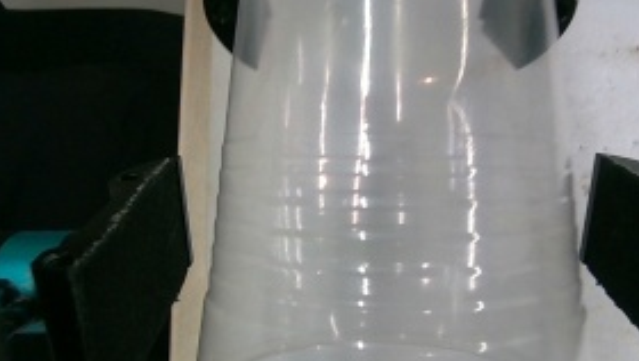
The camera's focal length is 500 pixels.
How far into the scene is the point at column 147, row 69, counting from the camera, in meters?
0.404 meters

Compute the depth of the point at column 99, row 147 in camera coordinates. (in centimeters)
37.3 centimeters

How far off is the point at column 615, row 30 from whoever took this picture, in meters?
0.240 meters

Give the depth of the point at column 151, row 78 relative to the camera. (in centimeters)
40.0 centimeters

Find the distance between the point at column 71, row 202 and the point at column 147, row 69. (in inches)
4.7 inches

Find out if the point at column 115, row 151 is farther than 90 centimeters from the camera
no

